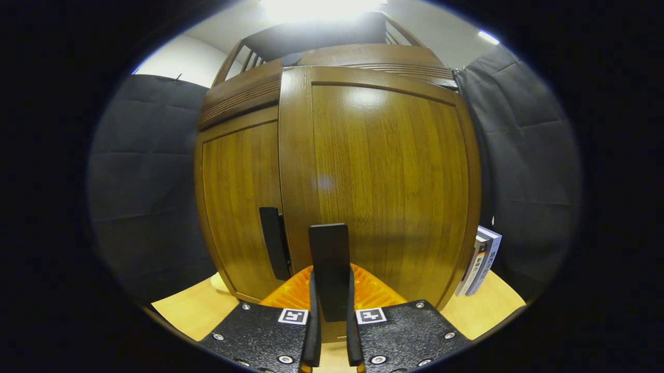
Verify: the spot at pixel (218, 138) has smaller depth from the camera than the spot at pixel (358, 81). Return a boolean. false
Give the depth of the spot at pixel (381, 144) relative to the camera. 20.0 centimeters
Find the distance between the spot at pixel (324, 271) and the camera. 13.2 centimeters
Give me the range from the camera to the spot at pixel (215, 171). 27.8 centimeters
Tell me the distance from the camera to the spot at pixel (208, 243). 30.3 centimeters
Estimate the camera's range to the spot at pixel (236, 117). 26.6 centimeters
